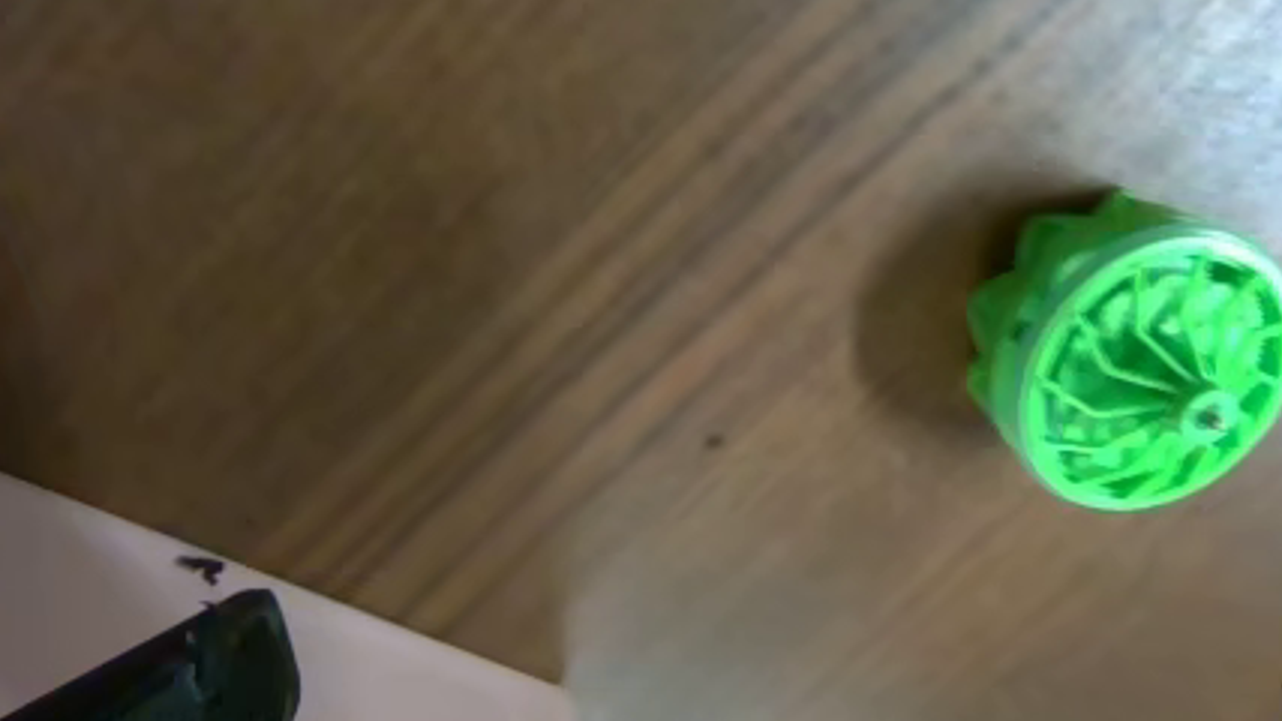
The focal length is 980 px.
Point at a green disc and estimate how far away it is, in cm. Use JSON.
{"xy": [1139, 319], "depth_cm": 15.3}
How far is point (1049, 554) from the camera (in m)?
0.200
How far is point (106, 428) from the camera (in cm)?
14.8
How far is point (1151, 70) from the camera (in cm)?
16.4
